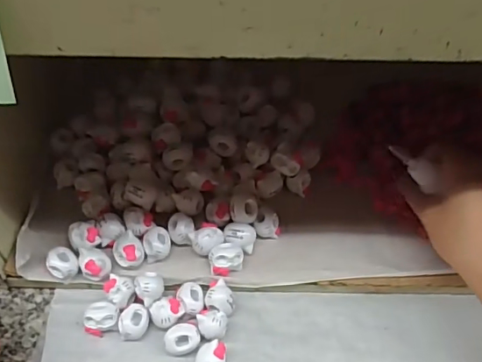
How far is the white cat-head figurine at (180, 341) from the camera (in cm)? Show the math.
Endpoints: (164, 339), (200, 339)
Physical size ~ 2.6 cm
Size in pixels = 200 - 164 = 36 px
Focal length ~ 490 px
Depth = focal length * physical size / size in pixels = 490 * 2.6 / 36 = 35.4 cm
